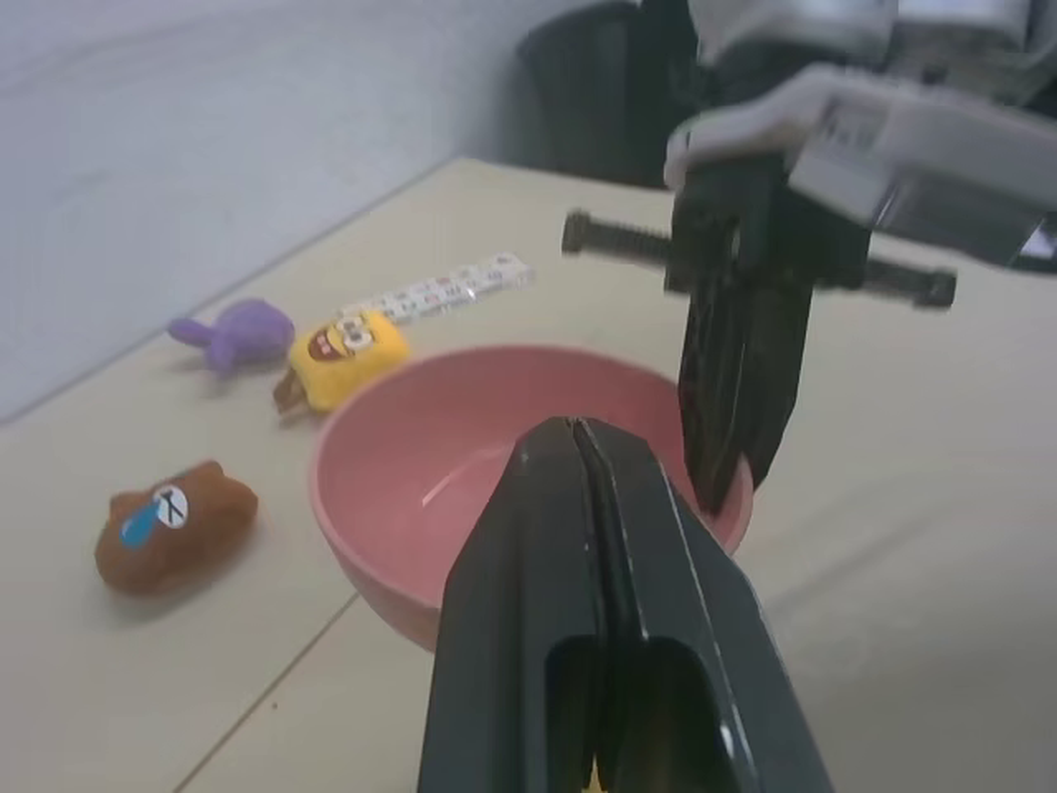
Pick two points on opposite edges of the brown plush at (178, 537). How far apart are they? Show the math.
Physical size ~ 6.5 cm
Edges: (158, 482), (194, 580)
Apparent size = sqrt((194 - 158)**2 + (580 - 482)**2) = 104 px
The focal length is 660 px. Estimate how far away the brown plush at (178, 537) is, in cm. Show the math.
Depth = focal length * physical size / apparent size = 660 * 6.5 / 104 = 41.2 cm
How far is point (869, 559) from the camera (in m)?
0.378
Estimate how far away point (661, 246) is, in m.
0.201
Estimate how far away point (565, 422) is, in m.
0.090
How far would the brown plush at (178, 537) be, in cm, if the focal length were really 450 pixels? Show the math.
Depth = focal length * physical size / apparent size = 450 * 6.5 / 104 = 28.1 cm
